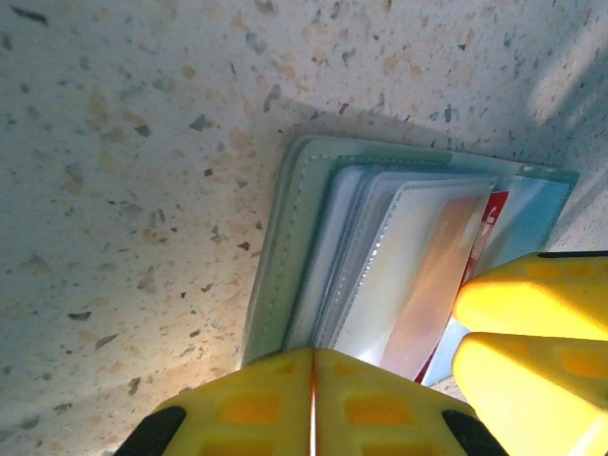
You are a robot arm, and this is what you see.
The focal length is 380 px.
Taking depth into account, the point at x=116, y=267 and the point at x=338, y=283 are 0.05 metres apart.
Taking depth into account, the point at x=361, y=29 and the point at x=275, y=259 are 0.05 metres apart.
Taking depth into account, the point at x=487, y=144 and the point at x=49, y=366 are 0.12 metres apart.
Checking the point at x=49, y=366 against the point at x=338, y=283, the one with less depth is the point at x=49, y=366.
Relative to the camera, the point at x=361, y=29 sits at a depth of 0.07 metres.
